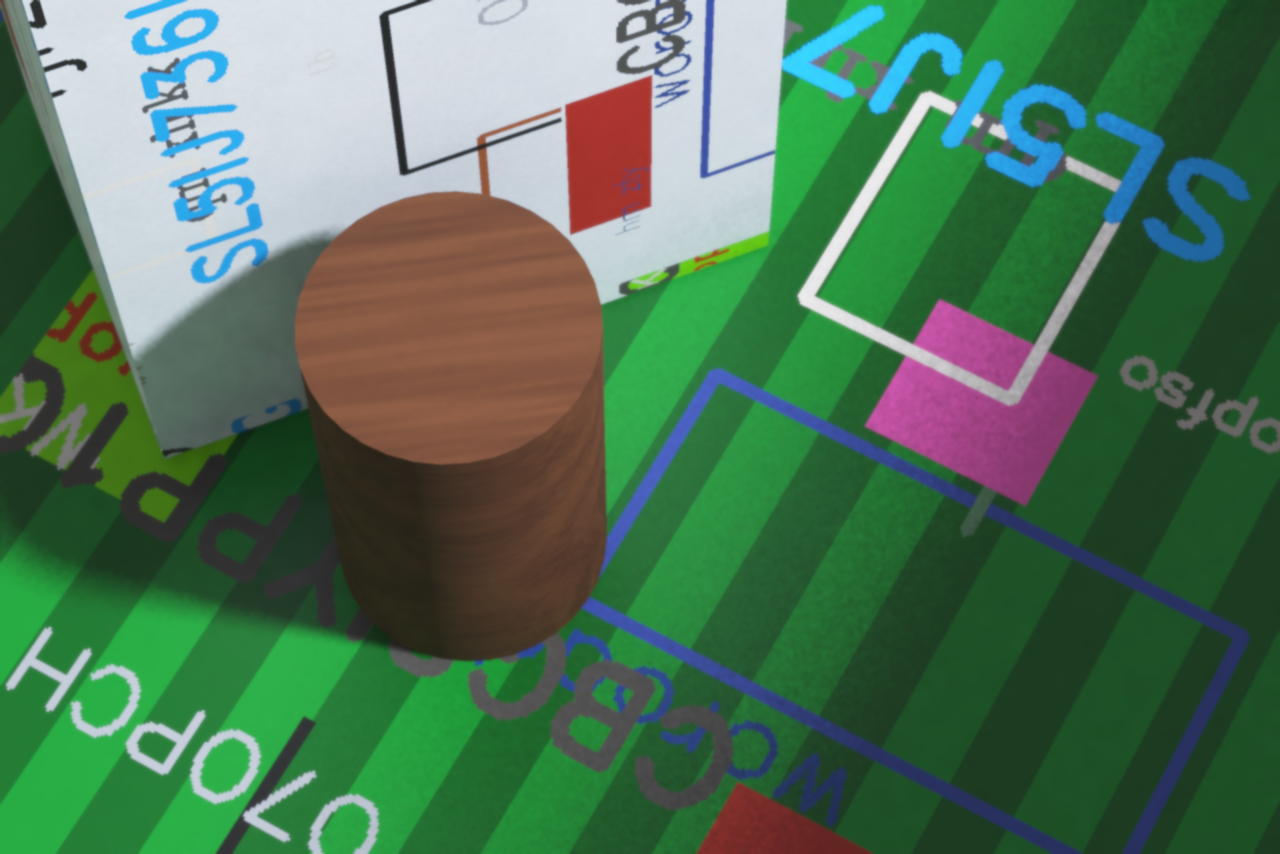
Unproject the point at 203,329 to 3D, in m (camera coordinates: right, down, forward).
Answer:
(-0.060, -0.013, 0.448)

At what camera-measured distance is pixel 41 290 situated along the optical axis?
490 mm

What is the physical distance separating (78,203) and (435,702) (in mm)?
87

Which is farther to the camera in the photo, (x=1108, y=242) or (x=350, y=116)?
(x=1108, y=242)

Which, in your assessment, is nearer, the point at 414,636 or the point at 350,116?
the point at 350,116

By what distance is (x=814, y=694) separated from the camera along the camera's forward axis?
461mm

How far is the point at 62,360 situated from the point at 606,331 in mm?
82

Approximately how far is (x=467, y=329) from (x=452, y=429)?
0.014m

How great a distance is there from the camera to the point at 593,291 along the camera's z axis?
1.358 ft

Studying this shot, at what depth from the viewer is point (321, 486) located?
47.5 centimetres

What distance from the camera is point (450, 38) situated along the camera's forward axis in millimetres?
408

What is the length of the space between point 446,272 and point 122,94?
0.049m

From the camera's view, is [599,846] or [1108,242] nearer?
[599,846]

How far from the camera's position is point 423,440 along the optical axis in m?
0.405

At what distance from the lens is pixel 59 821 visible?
1.486 feet

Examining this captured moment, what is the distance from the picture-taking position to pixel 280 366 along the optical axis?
1.527 feet

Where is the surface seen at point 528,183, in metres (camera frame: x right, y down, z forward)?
(-0.015, -0.034, 0.447)

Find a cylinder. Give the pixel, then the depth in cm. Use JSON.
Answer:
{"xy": [459, 421], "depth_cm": 40.6}
